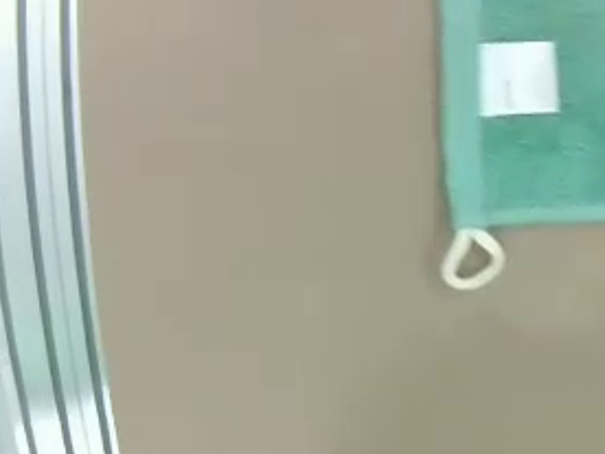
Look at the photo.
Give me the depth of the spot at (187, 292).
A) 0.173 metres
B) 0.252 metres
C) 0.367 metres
C)
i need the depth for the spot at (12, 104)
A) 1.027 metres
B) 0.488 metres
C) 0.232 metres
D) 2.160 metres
B)
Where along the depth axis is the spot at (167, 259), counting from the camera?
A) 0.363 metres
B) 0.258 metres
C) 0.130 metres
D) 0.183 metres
A)
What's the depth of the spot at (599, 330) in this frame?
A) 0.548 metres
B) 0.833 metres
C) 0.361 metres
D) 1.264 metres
C)
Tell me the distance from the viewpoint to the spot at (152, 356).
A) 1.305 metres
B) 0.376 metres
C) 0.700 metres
B)
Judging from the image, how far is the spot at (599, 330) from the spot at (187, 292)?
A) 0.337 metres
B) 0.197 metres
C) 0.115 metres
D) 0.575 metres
B)
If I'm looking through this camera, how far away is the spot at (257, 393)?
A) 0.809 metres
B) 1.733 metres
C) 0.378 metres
C)
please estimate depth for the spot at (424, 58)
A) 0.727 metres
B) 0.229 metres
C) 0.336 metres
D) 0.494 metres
C)
